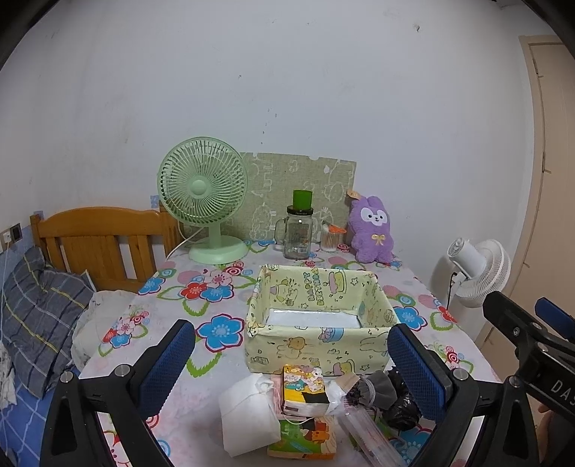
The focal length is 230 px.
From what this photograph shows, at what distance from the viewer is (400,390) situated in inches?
8.61

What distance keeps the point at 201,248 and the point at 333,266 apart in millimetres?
374

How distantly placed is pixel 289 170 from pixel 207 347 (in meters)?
0.556

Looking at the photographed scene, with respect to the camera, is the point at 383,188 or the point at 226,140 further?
the point at 383,188

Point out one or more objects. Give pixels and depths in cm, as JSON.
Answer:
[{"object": "black bag", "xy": [403, 409], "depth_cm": 19.1}, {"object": "grey sock", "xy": [374, 388], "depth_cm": 22.2}, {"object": "bench", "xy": [167, 294], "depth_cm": 43.9}, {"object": "yellow box", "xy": [318, 349], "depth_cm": 25.2}, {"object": "white pouch", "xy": [247, 417], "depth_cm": 17.8}, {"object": "tissue pack", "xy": [304, 391], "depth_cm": 21.2}]

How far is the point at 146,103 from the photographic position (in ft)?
1.922

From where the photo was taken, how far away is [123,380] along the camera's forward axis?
53 mm

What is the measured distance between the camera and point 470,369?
0.830ft

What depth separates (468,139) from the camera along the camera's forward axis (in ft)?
2.196

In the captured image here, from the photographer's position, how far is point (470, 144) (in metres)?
0.677

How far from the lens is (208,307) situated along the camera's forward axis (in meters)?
0.414

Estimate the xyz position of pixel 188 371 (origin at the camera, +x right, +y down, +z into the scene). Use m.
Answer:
(-0.144, 0.195, 0.267)

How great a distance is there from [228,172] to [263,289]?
0.899 feet

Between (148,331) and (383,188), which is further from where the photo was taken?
(383,188)

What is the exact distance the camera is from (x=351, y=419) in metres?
0.192

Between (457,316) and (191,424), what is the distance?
4.397 feet

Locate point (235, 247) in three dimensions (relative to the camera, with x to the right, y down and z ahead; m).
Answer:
(-0.147, 0.040, 0.648)
